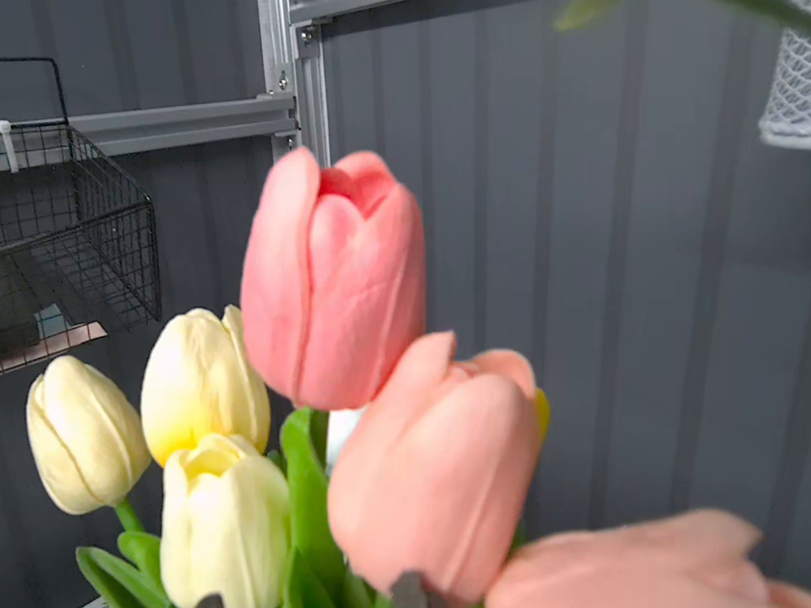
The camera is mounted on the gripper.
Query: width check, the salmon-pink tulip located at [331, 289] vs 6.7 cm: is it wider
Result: no
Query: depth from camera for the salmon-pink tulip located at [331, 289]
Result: ~8.5 cm
